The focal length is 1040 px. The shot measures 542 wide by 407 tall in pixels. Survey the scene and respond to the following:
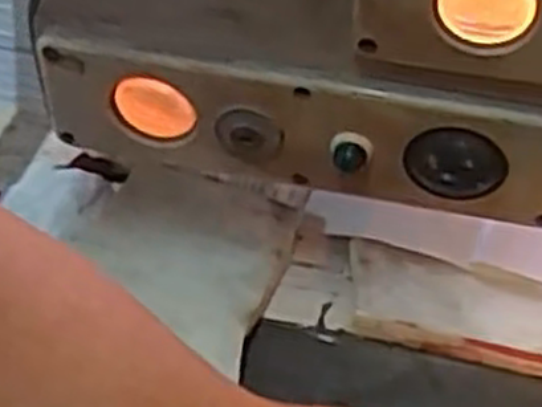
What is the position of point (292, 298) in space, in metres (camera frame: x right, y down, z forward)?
(0.012, 0.053, 0.583)

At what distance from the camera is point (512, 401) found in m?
0.529

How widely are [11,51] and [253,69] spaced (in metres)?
0.252

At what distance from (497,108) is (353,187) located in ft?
0.268

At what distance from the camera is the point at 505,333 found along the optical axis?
1.756 feet

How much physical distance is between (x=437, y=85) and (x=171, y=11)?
114 millimetres

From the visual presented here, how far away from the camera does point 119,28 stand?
1.458 ft

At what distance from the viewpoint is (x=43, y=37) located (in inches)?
17.61

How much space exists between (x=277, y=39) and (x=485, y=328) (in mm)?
205

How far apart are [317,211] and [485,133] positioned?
0.595 feet

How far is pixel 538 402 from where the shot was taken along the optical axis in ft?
1.730

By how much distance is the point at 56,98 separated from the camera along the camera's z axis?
0.476 meters

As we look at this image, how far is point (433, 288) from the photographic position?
0.552 meters

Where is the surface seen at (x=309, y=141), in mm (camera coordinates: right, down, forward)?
(17, -27, 453)

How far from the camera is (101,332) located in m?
0.235

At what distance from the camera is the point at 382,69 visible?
41.9 centimetres

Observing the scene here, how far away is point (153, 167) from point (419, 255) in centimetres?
16.0

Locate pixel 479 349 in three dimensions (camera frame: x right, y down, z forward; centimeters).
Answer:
(10.8, 7.5, 53.7)
